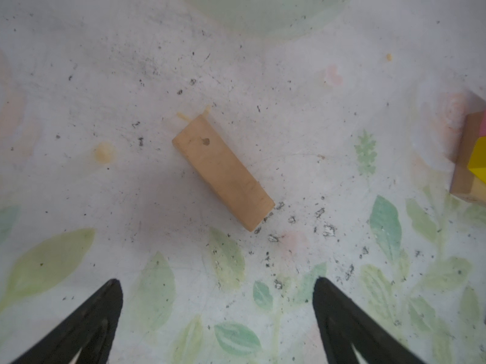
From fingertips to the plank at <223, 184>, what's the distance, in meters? 0.059 meters.
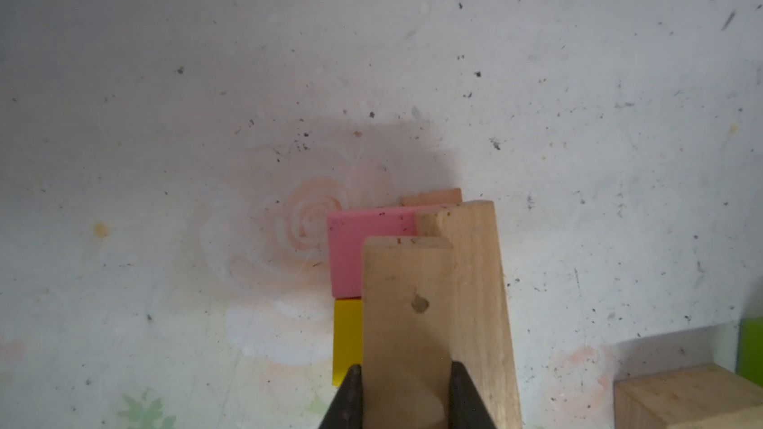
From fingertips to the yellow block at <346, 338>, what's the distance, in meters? 0.027 meters.
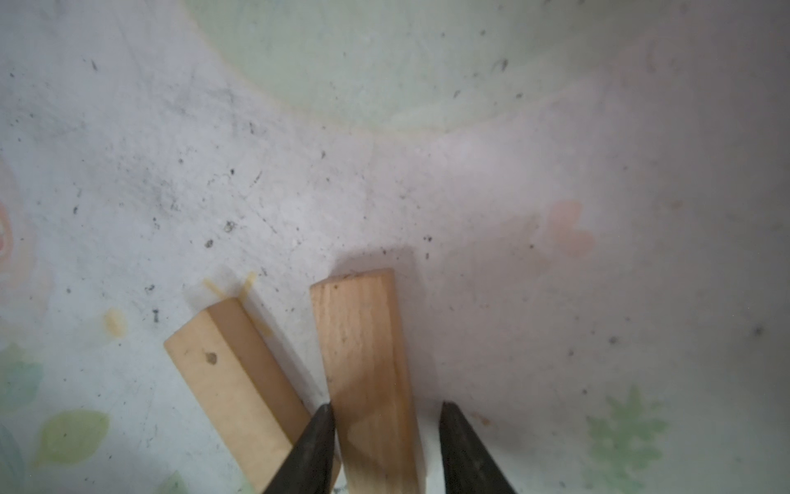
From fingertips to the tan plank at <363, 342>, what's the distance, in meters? 0.030 meters.
